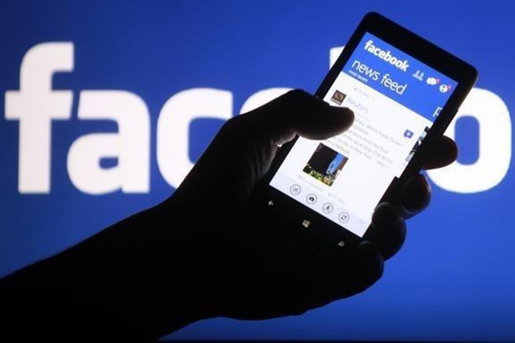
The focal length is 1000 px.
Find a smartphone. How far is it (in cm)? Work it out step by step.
Location: (377, 134)
Edges: (298, 228), (431, 43)
Size in the image = √((431 − 298)² + (228 − 43)²) = 228 px
Physical size ≈ 12.0 cm
Depth = focal length × physical size ÷ size in the image = 1000 × 12.0 ÷ 228 = 52.6 cm
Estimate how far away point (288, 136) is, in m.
0.528
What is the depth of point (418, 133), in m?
0.526
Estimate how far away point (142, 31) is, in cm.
72.8
